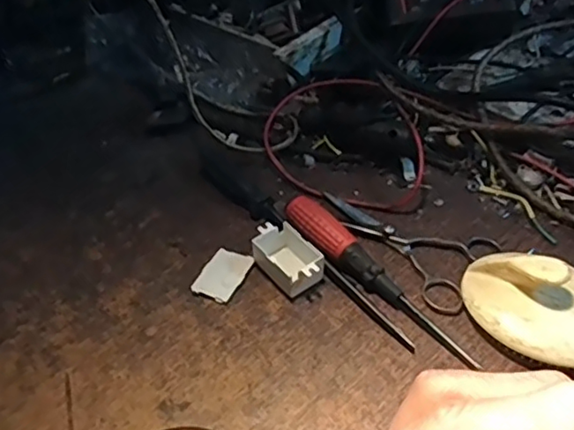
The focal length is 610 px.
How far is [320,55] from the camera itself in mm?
550

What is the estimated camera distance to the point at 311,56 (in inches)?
21.30

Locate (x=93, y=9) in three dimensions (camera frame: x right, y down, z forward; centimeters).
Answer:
(-18.2, -19.4, 57.3)

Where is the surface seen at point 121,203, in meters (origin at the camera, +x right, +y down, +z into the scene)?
(-0.122, -0.008, 0.448)

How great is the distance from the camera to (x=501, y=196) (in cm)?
43.8

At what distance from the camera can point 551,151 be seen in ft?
1.437

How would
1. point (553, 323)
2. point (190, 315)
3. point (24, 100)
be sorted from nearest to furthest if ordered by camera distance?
point (553, 323) → point (190, 315) → point (24, 100)

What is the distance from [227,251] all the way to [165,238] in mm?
49

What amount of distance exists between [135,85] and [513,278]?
37.9 cm

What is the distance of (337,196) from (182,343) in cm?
15.9

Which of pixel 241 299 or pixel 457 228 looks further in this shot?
pixel 457 228

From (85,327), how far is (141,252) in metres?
0.066

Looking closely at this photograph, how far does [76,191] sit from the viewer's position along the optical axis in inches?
18.04

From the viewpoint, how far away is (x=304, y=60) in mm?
537

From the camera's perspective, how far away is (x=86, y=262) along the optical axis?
0.406 metres

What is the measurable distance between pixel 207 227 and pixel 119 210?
68mm

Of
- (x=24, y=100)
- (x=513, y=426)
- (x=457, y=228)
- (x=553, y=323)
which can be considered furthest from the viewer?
(x=24, y=100)

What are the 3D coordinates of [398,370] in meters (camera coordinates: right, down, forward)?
(0.063, 0.087, 0.338)

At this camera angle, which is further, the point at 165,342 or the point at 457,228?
the point at 457,228

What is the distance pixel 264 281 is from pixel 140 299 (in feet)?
0.258

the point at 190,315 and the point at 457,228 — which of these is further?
the point at 457,228

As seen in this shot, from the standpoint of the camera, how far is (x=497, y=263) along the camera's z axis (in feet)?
1.179

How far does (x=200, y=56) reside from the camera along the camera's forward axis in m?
0.555
